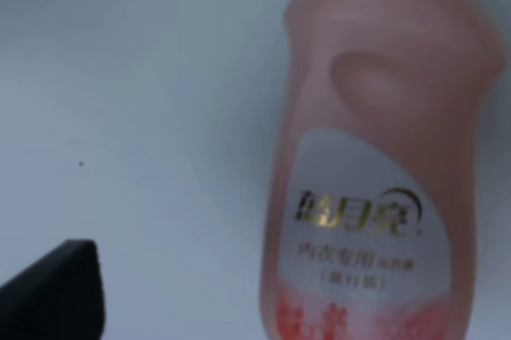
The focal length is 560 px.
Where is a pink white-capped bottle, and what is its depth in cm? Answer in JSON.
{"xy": [379, 146], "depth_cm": 13.0}
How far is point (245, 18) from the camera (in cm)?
15.8
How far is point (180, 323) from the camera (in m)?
0.183
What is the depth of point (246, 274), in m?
0.177
